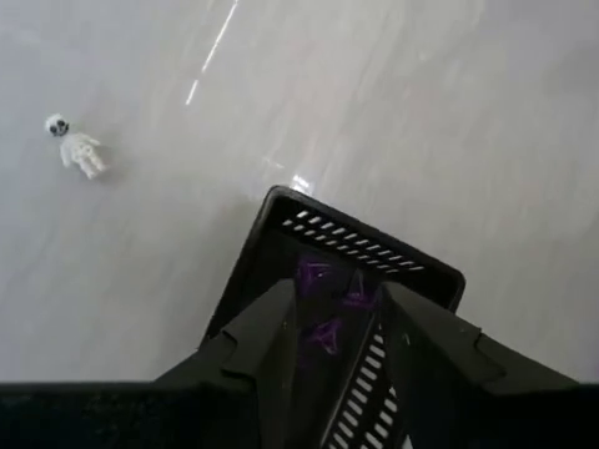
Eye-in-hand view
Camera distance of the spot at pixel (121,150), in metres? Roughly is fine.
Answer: 0.21 metres
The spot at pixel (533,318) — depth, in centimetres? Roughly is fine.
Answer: 28 centimetres
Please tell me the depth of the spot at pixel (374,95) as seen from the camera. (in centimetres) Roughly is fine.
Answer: 25 centimetres
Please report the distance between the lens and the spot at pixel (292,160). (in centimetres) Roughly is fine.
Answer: 24 centimetres
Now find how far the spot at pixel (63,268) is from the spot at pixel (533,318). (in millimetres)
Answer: 301 millimetres
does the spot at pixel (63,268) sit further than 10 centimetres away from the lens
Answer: yes
